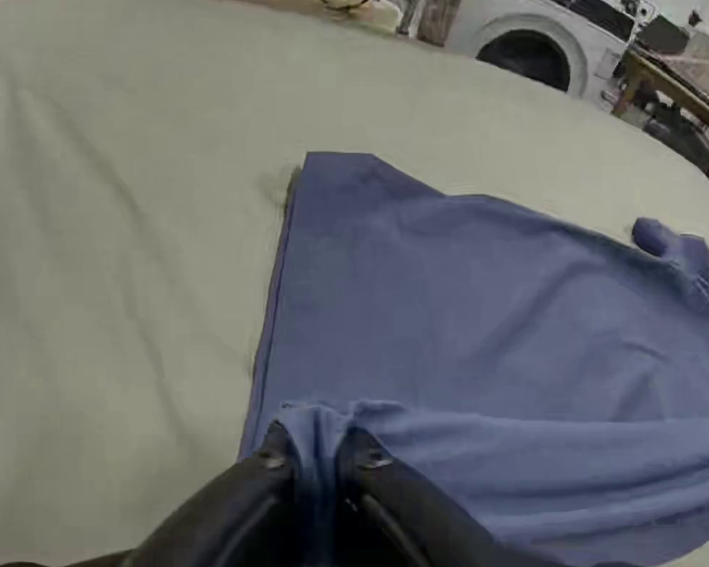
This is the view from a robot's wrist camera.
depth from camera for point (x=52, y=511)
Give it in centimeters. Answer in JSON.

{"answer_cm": 13.9}

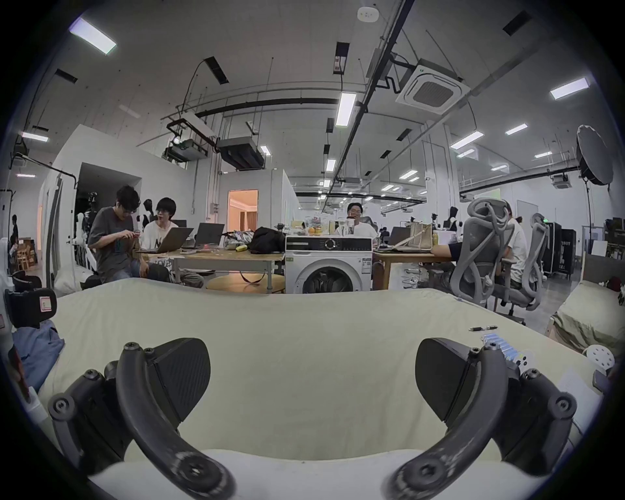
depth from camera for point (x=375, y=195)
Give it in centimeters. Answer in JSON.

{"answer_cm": 750.3}

